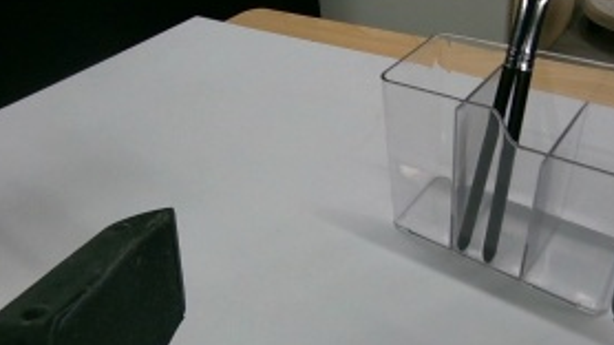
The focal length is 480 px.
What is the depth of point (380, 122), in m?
0.388
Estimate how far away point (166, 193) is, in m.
0.348
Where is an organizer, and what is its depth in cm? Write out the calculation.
Position in the image: (608, 113)
Edges: (466, 257), (554, 54)
Apparent size = √((554 - 466)² + (257 - 54)²) = 221 px
Real size ≈ 11.5 cm
Distance = focal length · real size / apparent size = 480 · 11.5 / 221 = 25.0 cm
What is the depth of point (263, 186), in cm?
34.2
